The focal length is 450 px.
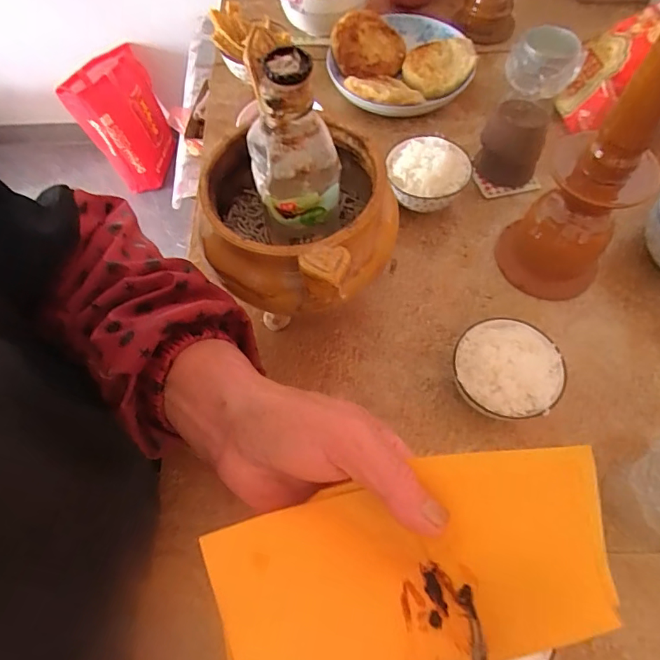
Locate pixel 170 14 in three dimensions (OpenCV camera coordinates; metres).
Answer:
(-0.470, -0.915, 1.369)

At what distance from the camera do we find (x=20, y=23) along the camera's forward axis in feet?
4.367

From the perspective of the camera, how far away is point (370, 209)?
12.39 inches

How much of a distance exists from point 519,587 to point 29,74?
1.852 meters

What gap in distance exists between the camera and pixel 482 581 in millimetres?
190

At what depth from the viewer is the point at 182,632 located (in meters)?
0.306

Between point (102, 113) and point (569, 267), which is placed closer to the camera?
point (569, 267)

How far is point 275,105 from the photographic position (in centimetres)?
27.4

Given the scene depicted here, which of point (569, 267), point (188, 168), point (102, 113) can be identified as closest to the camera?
point (569, 267)

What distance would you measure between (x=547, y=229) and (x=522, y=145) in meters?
0.101

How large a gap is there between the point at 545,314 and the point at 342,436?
1.025 ft

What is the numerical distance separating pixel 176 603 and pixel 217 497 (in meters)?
0.078

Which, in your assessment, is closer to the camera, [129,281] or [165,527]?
[129,281]

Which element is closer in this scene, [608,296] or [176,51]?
[608,296]

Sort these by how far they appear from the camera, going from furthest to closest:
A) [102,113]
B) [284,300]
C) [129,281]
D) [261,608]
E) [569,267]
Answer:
1. [102,113]
2. [569,267]
3. [284,300]
4. [129,281]
5. [261,608]

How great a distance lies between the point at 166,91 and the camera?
4.841 ft

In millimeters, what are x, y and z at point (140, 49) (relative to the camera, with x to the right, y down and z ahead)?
(-585, -852, 1422)

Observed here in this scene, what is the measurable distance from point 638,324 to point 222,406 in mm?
398

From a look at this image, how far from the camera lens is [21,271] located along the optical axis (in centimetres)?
25.1

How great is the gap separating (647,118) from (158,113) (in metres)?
1.514

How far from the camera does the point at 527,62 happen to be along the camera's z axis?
500 mm

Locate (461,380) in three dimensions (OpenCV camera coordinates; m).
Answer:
(0.103, 0.041, 0.358)

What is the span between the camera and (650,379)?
1.322ft
